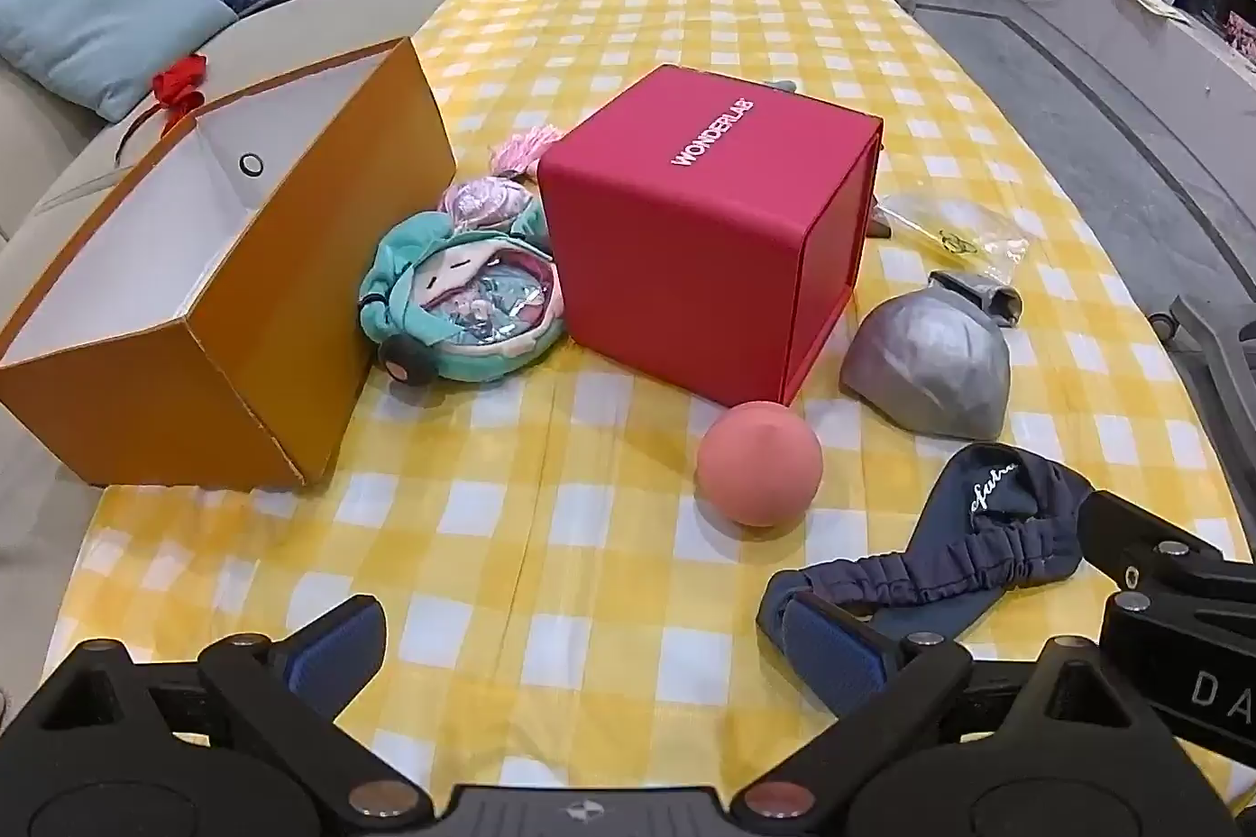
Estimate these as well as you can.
Suppose a toss meant for the silver pouch hit the teal plush instead. Did it go wide to the left or right of the target, as seen by the camera?
left

Which direction of camera yaw, right or left, would take the silver pouch farther from the middle of the image?
left

Which direction, left or right as seen in the image, should the teal plush be nudged to get it farther from the pink ball?
left

Suppose a drawer is sized exactly for the open orange box located at (x=194, y=311). Could the pink ball go in it?
yes

